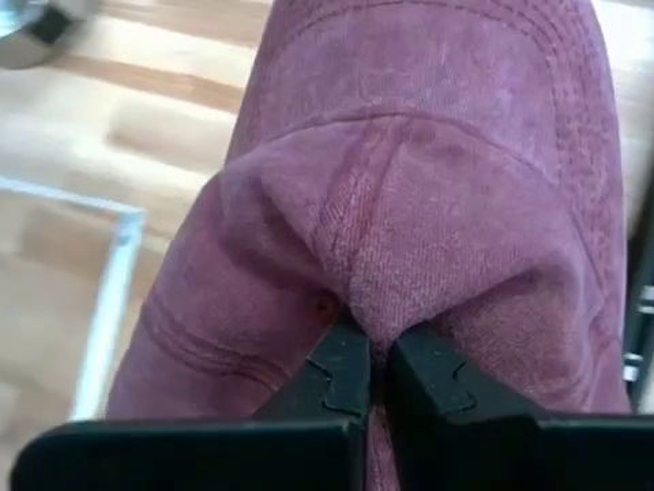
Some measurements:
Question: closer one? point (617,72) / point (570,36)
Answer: point (570,36)

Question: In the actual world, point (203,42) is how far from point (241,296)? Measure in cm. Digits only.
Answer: 23.5

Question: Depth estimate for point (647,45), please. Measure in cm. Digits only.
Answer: 24.9

